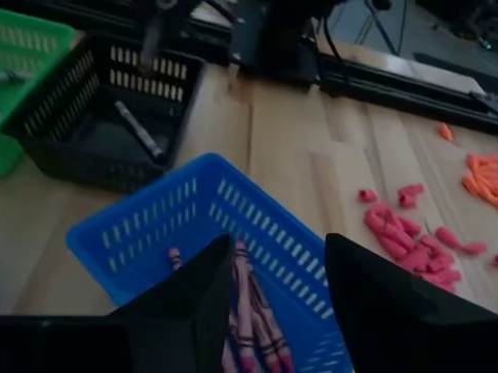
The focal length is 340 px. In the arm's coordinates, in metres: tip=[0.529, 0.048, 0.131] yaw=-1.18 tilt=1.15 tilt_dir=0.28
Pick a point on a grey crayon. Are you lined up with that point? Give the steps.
Grey crayon: at (138, 128)
Where the gripper would land, going straight down: (210, 370)
Gap right in the image ≈ -0.087 m
Gap up in the image ≈ 0.191 m
Image right, in the arm's axes = (cos(yaw), sin(yaw)) = (cos(-1.18), sin(-1.18)) = (0.381, -0.925)
Image up, in the arm's axes = (-sin(yaw), cos(yaw)) = (0.925, 0.381)
Move = gap right · image right + gap up · image up = -0.087 · (0.381, -0.925) + 0.191 · (0.925, 0.381) = (0.144, 0.153) m
Target = tip + move = (0.529, 0.048) + (0.144, 0.153) = (0.673, 0.201) m
Distance to move = √(0.144² + 0.153²) = 0.210 m
Lined up (within 0.02 m)? 0.210 ≥ 0.02, so no
